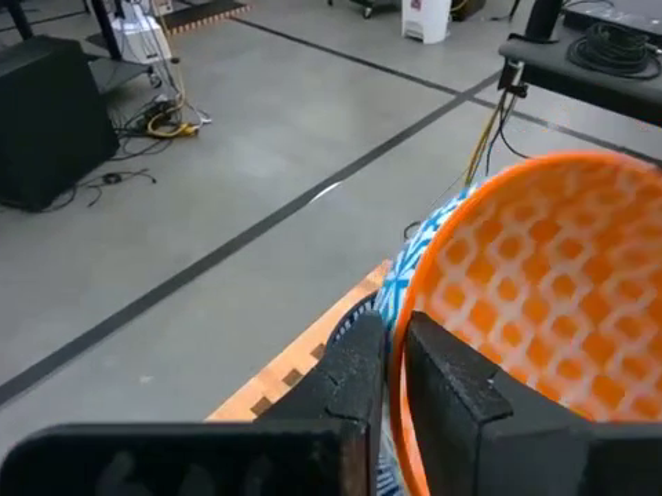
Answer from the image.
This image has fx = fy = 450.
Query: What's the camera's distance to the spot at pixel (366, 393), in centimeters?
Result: 6.6
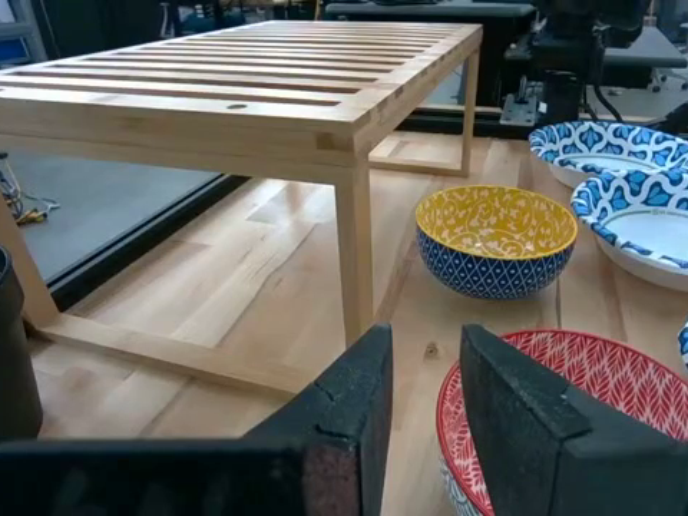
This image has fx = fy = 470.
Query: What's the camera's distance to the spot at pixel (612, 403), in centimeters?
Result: 21.0
